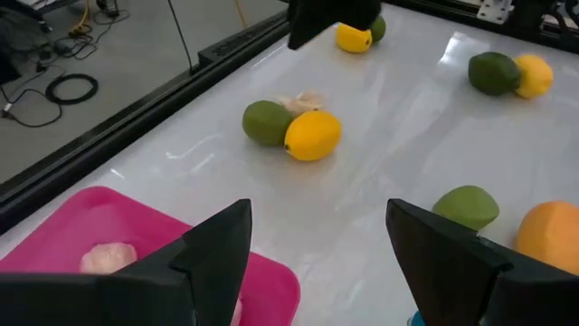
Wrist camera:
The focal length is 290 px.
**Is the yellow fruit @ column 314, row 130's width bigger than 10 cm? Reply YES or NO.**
NO

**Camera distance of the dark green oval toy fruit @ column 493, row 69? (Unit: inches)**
Around 16.2 in

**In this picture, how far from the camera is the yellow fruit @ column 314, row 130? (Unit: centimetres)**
Around 31.2 cm

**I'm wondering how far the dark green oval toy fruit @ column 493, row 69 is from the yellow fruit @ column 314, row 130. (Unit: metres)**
Around 0.296 m

